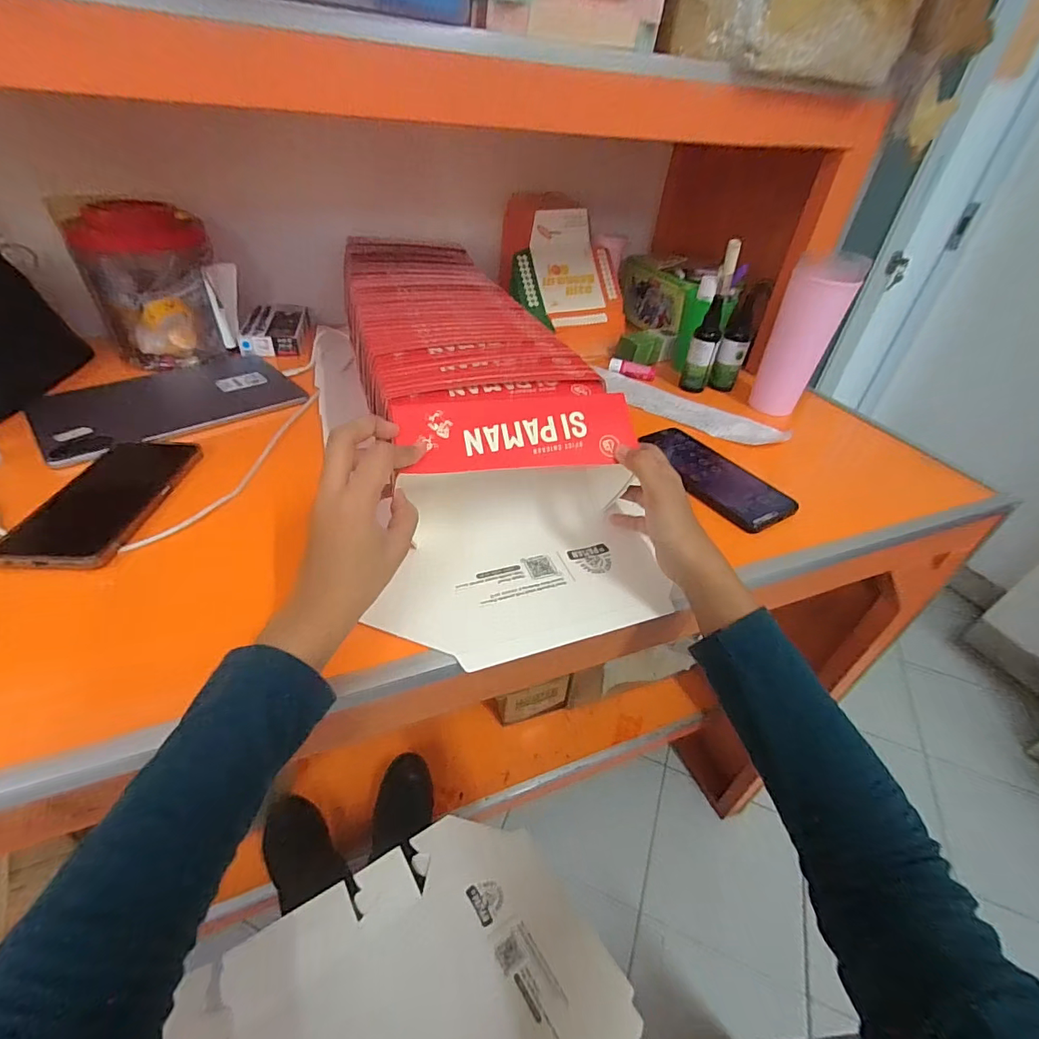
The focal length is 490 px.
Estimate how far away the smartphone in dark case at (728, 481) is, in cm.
52.4
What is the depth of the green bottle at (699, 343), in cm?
67.2
